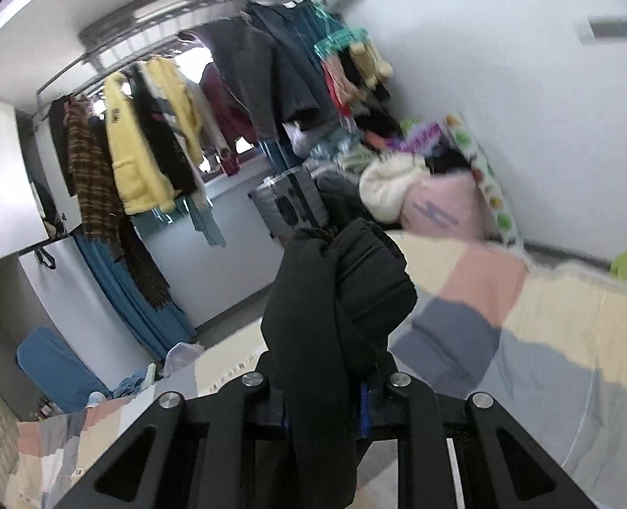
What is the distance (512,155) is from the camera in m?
1.06

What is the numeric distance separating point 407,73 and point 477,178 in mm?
759

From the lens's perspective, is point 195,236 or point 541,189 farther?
point 195,236

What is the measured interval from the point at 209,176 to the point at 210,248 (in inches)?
21.80

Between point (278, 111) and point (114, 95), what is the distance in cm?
76.9

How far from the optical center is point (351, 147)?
1.61 meters

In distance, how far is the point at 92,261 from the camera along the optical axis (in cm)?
153.9

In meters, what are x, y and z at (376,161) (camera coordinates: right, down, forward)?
(0.364, -0.547, 1.518)

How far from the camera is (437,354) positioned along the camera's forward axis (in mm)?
406

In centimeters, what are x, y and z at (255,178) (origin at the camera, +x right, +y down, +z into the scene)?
(-45.4, -58.8, 204.2)

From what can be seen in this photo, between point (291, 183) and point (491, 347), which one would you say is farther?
point (291, 183)

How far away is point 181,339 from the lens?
6.329 ft

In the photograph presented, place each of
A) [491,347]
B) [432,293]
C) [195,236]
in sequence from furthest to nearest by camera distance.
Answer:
[195,236] > [432,293] > [491,347]

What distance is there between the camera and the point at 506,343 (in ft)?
1.10

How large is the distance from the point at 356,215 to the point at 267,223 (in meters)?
0.76

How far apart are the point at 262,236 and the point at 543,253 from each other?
1.98m

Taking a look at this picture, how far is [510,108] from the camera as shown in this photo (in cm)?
92.2

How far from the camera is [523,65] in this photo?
0.72 meters

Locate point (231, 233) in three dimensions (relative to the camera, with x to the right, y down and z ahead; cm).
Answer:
(-64.4, -16.6, 208.1)

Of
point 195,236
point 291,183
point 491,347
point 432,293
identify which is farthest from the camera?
point 195,236

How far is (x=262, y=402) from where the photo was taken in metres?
0.07

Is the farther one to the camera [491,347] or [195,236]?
[195,236]

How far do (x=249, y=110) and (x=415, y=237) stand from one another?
3.076ft
